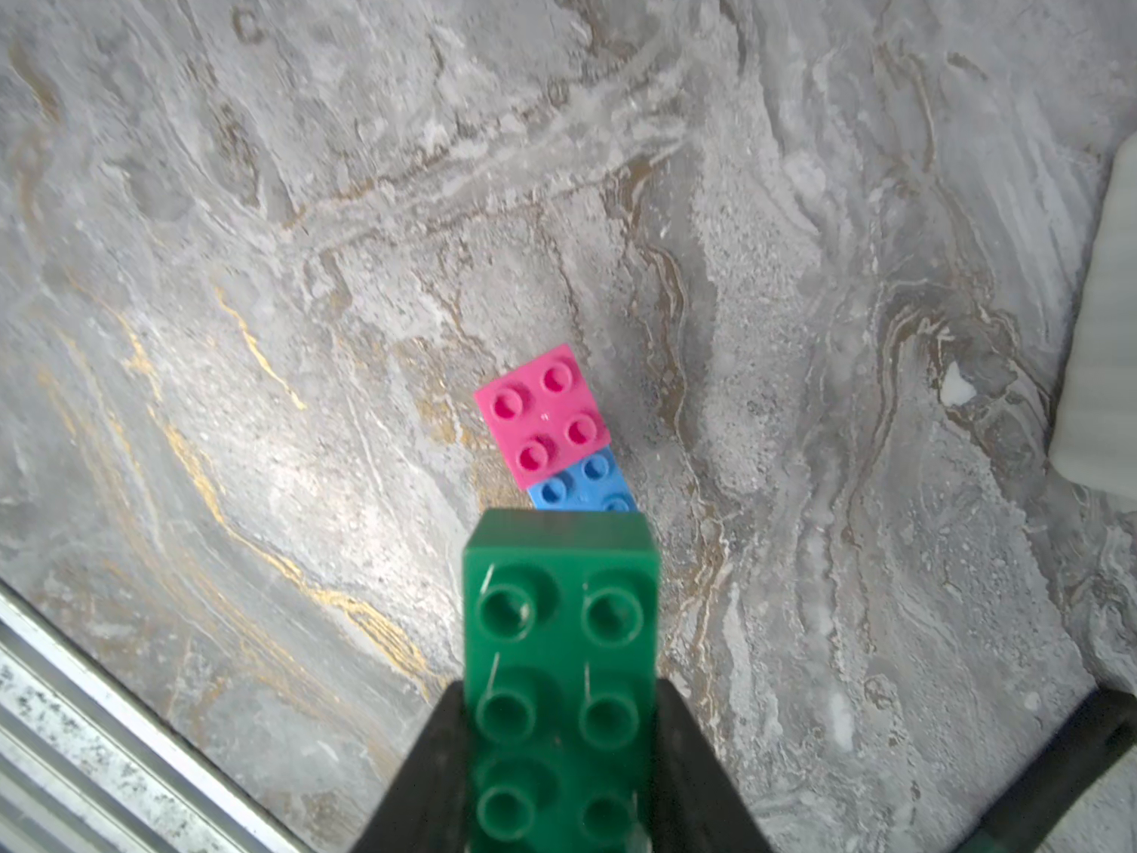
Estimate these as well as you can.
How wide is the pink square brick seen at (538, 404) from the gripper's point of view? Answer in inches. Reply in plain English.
About 1.2 inches across.
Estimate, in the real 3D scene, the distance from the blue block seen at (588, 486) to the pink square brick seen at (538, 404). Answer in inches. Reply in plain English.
Straight line: 1.3 inches.
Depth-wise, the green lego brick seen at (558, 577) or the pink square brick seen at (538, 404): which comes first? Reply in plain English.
Pretty sure it's the green lego brick.
